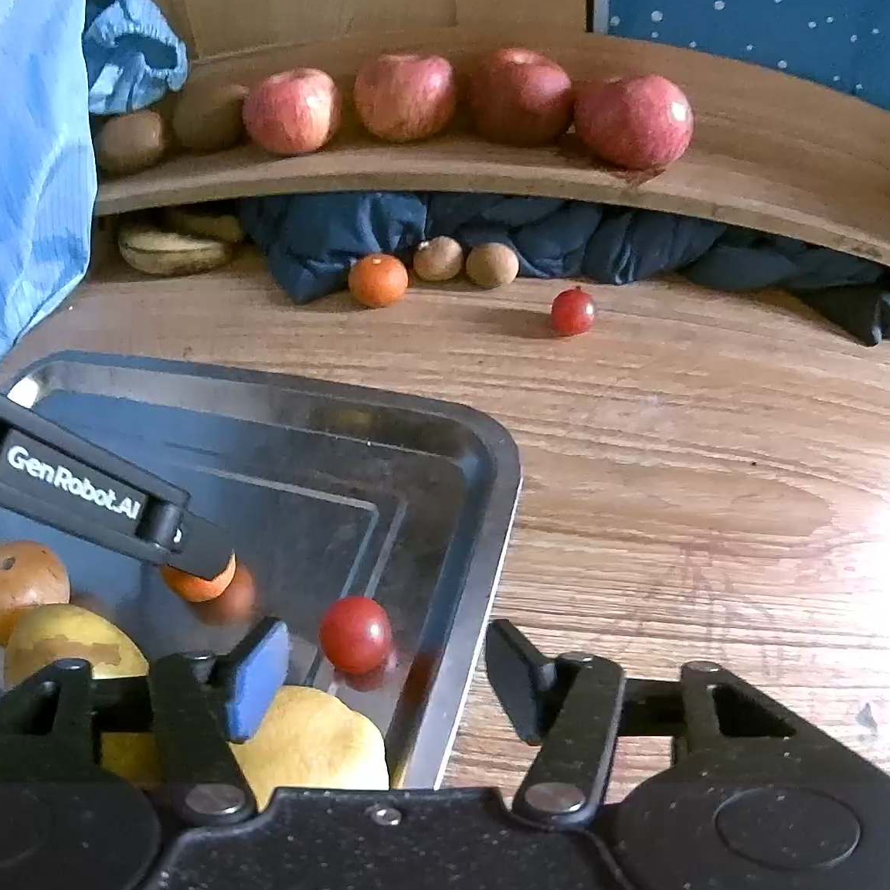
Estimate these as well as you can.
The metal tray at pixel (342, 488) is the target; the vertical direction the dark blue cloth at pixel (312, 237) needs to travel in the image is down.
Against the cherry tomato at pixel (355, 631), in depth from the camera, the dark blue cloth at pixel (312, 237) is farther.
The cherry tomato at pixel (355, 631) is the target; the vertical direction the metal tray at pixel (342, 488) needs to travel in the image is down.
